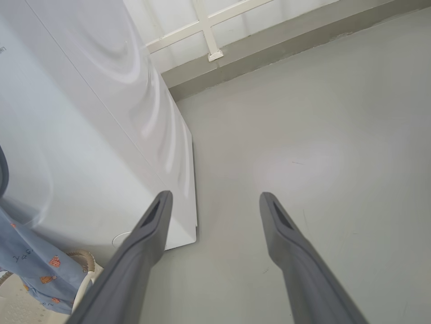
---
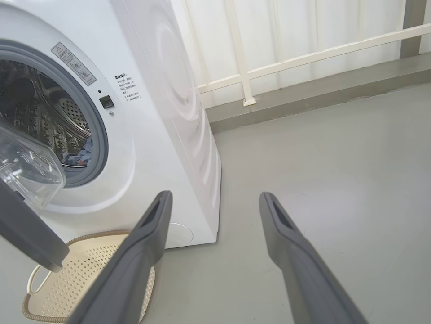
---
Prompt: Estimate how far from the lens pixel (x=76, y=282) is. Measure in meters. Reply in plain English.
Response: The estimated depth of pixel (x=76, y=282) from the camera is 0.571 m.

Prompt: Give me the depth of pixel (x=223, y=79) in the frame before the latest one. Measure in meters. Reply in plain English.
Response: The estimated depth of pixel (x=223, y=79) in the frame before the latest one from the camera is 0.876 m.

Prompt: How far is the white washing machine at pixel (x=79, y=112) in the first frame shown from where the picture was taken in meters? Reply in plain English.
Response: As far as I can tell, the white washing machine at pixel (x=79, y=112) in the first frame shown is 0.223 m from the camera.

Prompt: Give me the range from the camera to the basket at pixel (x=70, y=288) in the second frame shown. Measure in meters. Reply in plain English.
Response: The estimated depth of the basket at pixel (x=70, y=288) in the second frame shown from the camera is 0.554 m.

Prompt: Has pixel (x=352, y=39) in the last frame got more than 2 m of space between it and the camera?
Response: no

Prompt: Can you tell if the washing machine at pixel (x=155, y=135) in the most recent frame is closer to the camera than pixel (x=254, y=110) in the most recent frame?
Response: yes

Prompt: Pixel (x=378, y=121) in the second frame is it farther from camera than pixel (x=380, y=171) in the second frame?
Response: yes

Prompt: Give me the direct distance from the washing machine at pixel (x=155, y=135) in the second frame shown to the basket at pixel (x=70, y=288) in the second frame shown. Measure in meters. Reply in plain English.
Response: In the real scene, the washing machine at pixel (x=155, y=135) in the second frame shown and the basket at pixel (x=70, y=288) in the second frame shown are separated by 0.498 m, point to point.

